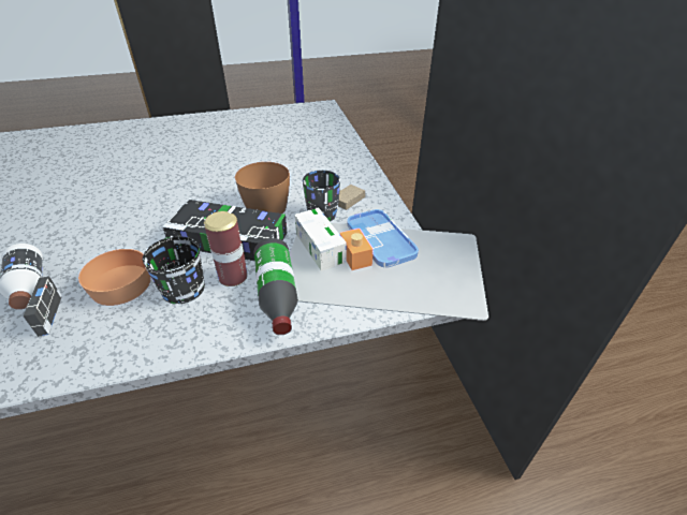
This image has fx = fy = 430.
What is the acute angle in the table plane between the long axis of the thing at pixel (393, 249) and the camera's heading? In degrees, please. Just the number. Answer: 25
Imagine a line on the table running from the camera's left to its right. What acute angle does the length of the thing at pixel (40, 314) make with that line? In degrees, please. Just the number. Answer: 76
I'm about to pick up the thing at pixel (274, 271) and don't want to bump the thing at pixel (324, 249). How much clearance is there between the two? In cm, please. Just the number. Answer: 4.3
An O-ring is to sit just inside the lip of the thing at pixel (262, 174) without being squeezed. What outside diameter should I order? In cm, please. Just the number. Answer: 11.3
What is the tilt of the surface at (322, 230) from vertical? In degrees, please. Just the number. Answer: 90
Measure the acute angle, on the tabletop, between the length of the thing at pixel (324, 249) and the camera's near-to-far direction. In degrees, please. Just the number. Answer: 27
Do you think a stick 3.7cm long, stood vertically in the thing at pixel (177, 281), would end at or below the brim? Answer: yes
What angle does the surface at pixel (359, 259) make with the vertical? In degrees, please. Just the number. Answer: 0
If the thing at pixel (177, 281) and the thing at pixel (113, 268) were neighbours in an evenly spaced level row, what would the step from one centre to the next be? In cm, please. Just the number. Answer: 11.7
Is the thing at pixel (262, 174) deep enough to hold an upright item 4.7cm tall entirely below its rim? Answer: yes
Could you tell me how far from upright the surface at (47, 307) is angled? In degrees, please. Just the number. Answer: 0
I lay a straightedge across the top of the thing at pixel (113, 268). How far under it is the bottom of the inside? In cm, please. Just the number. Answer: 3.6
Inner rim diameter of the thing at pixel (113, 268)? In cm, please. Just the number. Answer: 10.8
